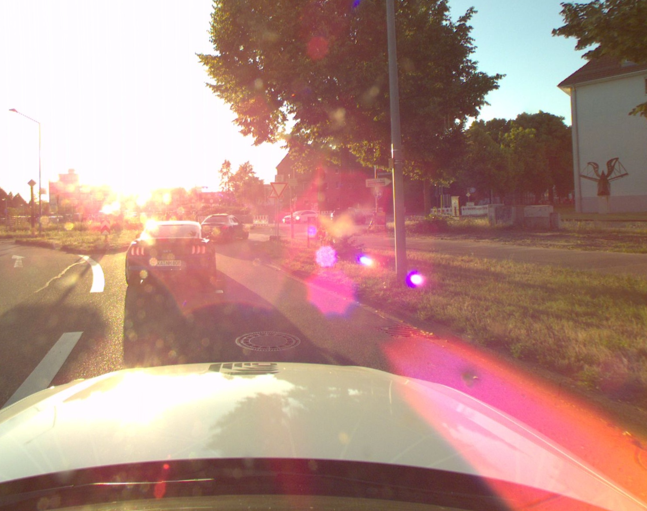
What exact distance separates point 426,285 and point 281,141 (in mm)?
9989

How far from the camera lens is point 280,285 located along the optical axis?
8.86 meters

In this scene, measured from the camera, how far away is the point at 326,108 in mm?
9663

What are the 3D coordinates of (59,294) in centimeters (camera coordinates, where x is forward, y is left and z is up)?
(748, 516, -79)

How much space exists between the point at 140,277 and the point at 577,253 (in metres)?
11.2

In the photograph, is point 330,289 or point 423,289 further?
point 330,289

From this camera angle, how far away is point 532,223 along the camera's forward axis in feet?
75.2

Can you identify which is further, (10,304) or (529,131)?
(529,131)

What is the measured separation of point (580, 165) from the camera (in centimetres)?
4226

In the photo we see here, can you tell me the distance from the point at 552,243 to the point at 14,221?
56.6 m

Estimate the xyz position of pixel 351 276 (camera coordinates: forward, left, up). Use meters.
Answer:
(9.13, -0.48, -0.41)

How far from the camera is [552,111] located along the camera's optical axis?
81.2 metres

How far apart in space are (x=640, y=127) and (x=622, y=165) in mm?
3168

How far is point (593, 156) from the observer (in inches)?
1640

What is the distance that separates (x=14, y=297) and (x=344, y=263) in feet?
25.3

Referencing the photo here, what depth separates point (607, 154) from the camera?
1618 inches

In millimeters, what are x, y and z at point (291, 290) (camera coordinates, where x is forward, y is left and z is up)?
(8365, 699, -663)

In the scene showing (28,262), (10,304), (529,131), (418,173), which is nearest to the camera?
(10,304)

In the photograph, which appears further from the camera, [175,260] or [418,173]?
[418,173]

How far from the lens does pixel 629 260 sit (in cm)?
1126

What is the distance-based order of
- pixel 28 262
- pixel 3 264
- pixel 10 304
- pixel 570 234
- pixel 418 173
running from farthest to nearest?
pixel 418 173, pixel 570 234, pixel 28 262, pixel 3 264, pixel 10 304

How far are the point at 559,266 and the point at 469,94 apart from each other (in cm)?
432

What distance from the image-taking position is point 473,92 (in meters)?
10.7
